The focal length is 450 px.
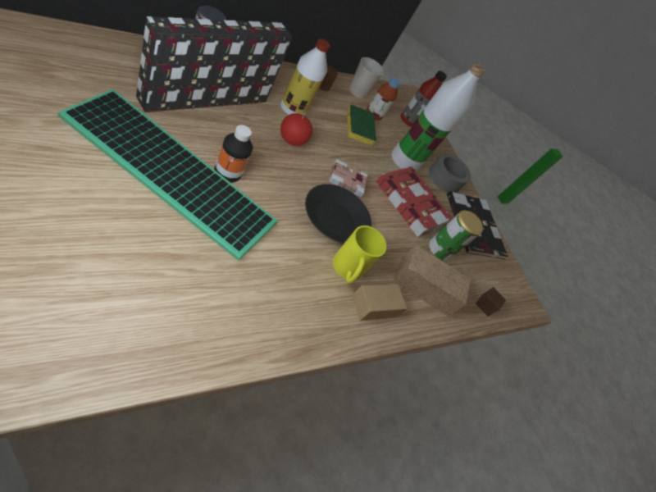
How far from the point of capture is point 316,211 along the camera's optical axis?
99.6cm

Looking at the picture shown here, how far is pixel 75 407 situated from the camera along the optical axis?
610 millimetres

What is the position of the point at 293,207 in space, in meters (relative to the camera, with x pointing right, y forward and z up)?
(-0.073, 0.980, 0.084)

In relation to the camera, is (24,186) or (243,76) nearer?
(24,186)

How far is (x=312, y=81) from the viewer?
1.068 meters

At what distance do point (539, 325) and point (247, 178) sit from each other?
31.03 inches

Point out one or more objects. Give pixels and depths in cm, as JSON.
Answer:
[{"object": "box", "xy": [348, 178], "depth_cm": 106.3}, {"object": "bottle", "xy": [437, 119], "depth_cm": 109.6}]

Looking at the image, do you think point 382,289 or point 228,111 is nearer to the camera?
point 382,289

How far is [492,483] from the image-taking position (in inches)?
66.22

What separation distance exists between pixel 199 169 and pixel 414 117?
2.304 feet

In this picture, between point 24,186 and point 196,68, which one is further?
point 196,68

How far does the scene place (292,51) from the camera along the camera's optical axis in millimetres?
1521

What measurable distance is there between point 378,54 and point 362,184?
2.620 feet

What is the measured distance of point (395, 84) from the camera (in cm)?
122.1

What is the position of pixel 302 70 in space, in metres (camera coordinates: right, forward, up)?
(-0.058, 1.054, 0.408)

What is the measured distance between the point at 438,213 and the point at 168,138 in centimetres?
65.3

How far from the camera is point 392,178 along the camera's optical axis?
3.734 feet

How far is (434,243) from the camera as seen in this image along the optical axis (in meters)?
1.076
